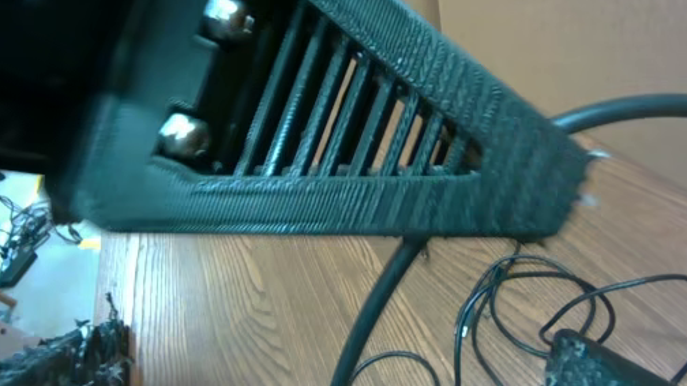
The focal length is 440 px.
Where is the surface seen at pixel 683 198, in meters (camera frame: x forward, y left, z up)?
(0.558, -0.427, -0.007)

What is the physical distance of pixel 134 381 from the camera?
1.875 ft

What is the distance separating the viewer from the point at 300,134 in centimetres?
8.1

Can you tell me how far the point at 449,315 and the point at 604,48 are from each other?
0.412 m

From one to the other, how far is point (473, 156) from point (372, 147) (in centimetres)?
1.6

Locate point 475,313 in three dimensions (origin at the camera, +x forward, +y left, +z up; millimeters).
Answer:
(518, -153, -140)

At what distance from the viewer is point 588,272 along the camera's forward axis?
1.706 feet

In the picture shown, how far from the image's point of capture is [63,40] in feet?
0.240

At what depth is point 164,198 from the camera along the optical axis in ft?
0.236

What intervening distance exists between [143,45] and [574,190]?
74 mm

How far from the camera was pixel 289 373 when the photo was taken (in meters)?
0.524

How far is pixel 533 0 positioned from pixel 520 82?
0.503 feet

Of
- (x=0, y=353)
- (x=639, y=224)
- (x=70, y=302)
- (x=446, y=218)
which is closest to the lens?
(x=446, y=218)

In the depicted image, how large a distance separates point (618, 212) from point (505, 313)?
21.1 centimetres

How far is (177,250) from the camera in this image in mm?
747

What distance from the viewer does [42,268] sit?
2.334 m

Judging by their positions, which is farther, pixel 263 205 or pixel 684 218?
pixel 684 218

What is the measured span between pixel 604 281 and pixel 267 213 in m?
0.540

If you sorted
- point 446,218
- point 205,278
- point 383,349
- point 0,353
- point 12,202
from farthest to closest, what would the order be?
1. point 12,202
2. point 205,278
3. point 383,349
4. point 0,353
5. point 446,218

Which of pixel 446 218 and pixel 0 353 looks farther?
pixel 0 353

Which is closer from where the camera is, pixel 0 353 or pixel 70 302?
pixel 0 353

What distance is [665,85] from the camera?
1.746 feet

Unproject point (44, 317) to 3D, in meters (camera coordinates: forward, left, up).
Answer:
(2.045, 1.410, -0.585)
